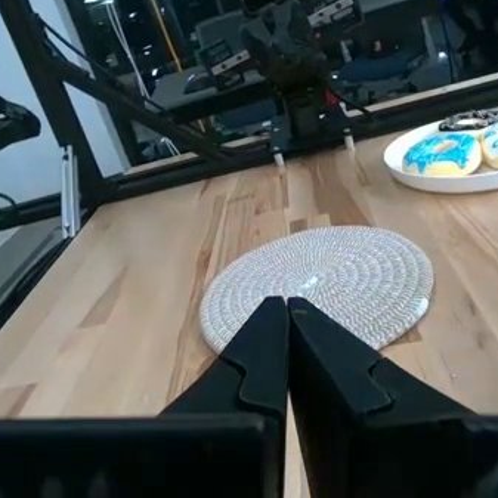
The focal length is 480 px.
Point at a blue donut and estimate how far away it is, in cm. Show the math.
Location: (421, 155)
Endpoints: (406, 157), (473, 148)
Size in the image = √((473 − 406)² + (157 − 148)²) = 68 px
Physical size ≈ 6.8 cm
Depth = focal length × physical size / size in the image = 480 × 6.8 / 68 = 48.0 cm
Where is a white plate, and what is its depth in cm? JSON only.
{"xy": [491, 179], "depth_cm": 46.7}
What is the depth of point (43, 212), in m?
0.823
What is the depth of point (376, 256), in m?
0.416
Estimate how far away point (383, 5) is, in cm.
108.8
